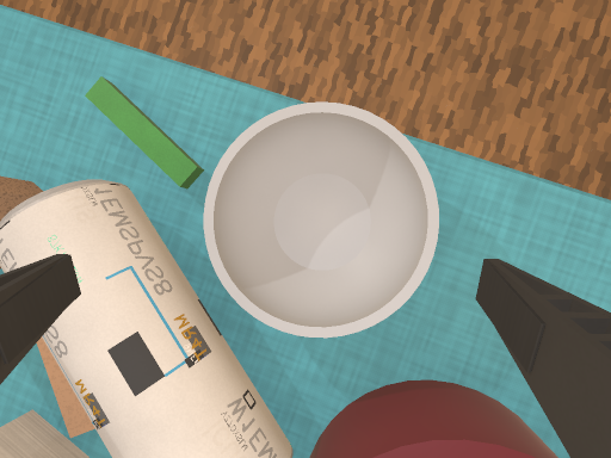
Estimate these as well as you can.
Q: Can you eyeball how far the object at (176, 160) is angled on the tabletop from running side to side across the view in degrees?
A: 43
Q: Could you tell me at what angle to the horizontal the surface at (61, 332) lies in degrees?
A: 13
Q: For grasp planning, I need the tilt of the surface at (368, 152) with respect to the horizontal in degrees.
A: 49
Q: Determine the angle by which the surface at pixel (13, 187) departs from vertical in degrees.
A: 0
